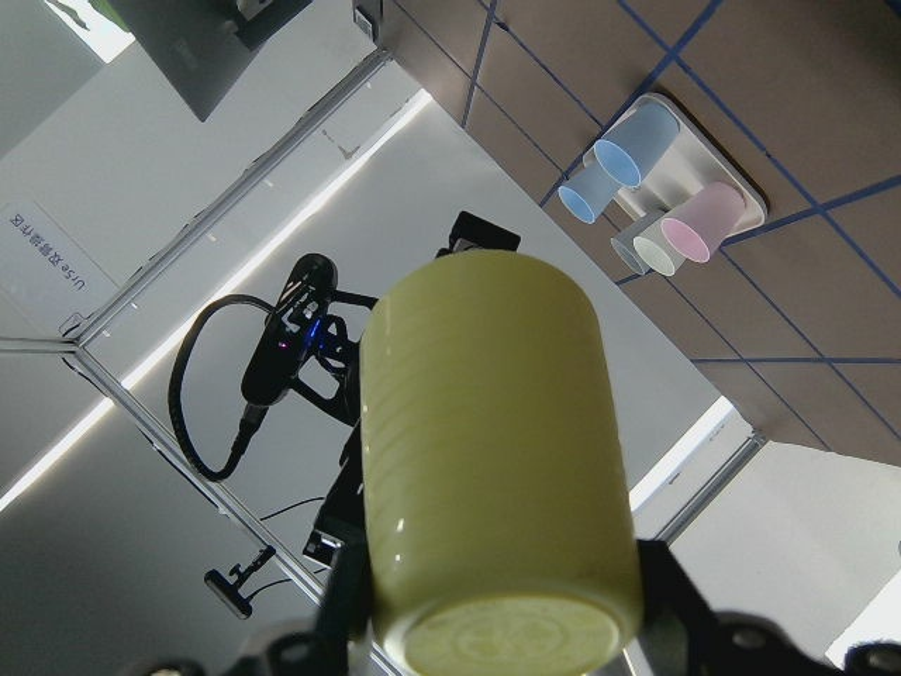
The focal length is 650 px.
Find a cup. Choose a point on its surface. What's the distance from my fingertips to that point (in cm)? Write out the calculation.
Where the fingertips would meet: at (501, 573), depth ≈ 16.0 cm
Cup: at (634, 147), depth ≈ 78.4 cm
Forward = object depth - fingertip depth = 78.4 - 16.0 = 62.4 cm
Right of the fingertips ≈ 20.4 cm
Down from the fingertips ≈ -28.6 cm
Straight-line distance = √(forward² + right² + down²) = √(62.4² + 20.4² + (-28.6)²) = 71.6 cm
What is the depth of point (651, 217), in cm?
101.0
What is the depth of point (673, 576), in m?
0.133
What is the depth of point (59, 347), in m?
1.334
